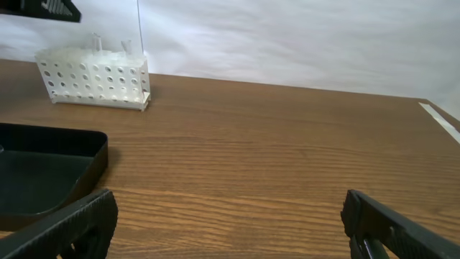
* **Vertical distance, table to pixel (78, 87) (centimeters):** 3.7
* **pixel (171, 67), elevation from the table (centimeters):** 2.3
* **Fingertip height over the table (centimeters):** 16.5
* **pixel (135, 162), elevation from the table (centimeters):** 0.0
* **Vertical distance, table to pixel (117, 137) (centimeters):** 0.0
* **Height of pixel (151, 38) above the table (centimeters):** 8.9
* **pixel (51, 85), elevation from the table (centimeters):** 3.5
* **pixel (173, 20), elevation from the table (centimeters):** 13.5
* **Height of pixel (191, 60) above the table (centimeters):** 4.6
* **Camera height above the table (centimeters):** 24.6
